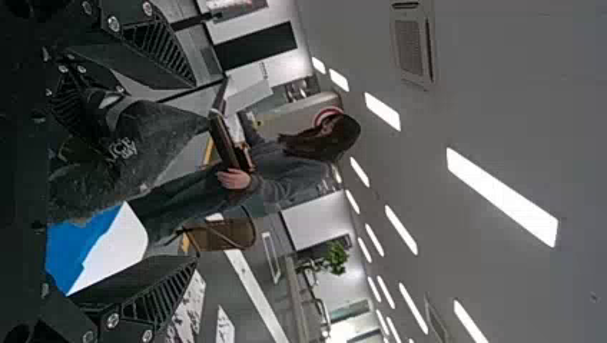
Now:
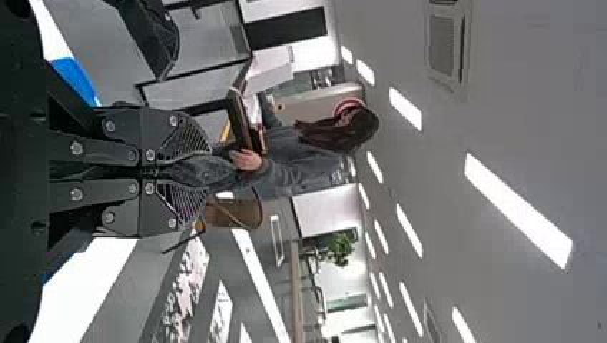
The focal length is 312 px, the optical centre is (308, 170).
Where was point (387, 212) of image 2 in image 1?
[377, 215]
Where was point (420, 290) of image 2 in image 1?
[419, 288]
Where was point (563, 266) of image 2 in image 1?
[552, 244]
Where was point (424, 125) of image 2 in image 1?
[402, 125]
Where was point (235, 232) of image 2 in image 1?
[229, 253]
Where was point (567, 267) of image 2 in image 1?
[556, 245]
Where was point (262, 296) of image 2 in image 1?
[263, 315]
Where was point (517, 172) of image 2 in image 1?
[497, 160]
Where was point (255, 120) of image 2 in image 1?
[238, 139]
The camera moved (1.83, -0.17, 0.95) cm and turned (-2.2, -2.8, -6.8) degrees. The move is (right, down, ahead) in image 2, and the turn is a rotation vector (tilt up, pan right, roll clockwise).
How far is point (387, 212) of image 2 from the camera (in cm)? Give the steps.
In image 1: (377, 215)
Lens distortion: small
With the camera's turn undone = (377, 215) rotated by (2.2, 2.8, 6.8) degrees = (388, 212)
Parallax in x = 388 - 387 = 1 px, too small to triangulate
Estimated depth: about 746.5 cm
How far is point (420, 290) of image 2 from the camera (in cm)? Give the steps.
In image 1: (419, 288)
Lens distortion: small
With the camera's turn undone = (419, 288) rotated by (2.2, 2.8, 6.8) degrees = (420, 290)
Parallax in x = 420 - 420 = 0 px, too small to triangulate
Estimated depth: about 614.1 cm
